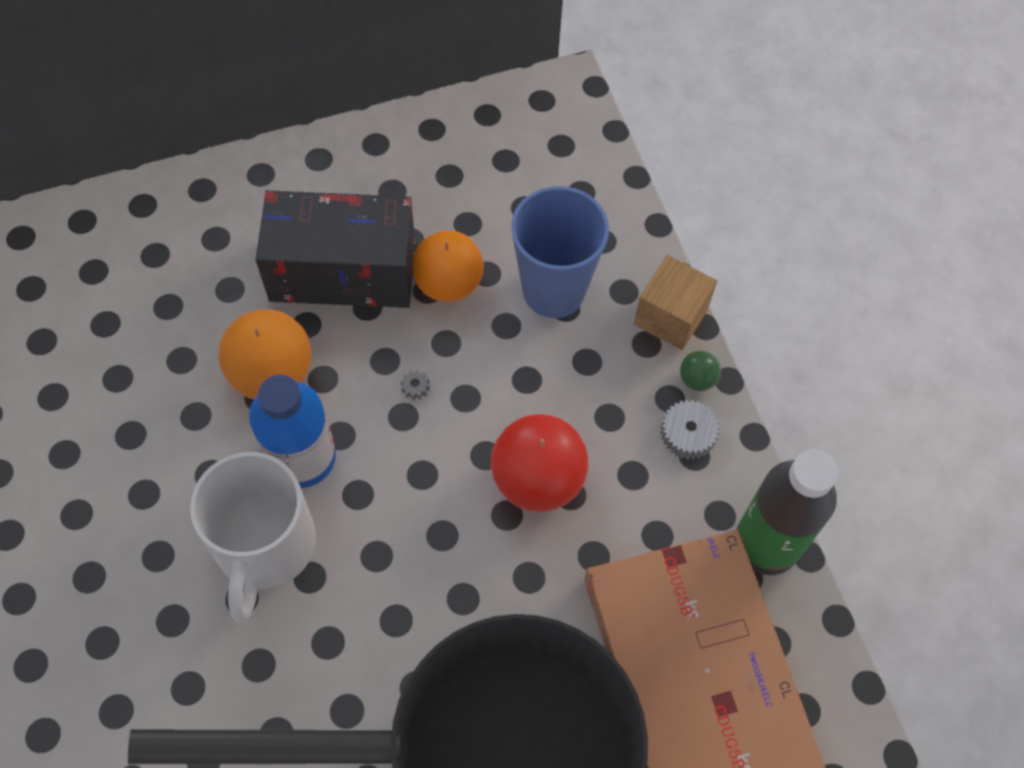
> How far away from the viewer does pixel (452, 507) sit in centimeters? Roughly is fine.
roughly 99 centimetres
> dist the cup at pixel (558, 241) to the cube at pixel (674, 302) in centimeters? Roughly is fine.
roughly 11 centimetres
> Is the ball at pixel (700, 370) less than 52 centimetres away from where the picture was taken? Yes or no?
no
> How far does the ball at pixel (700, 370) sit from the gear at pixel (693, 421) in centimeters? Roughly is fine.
roughly 4 centimetres
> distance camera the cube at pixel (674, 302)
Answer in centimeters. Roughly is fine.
roughly 101 centimetres
